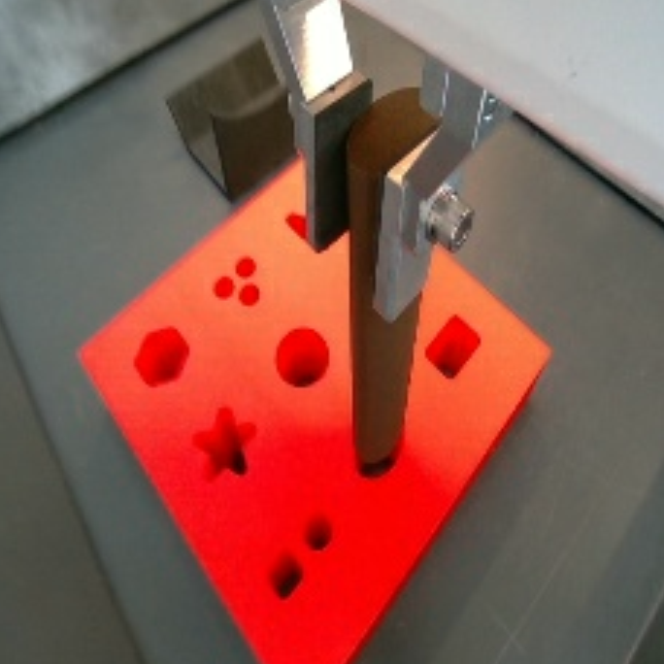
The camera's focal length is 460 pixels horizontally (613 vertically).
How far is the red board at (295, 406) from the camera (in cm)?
28.2
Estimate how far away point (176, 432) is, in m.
0.284
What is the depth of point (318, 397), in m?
0.293
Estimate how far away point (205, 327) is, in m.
0.317
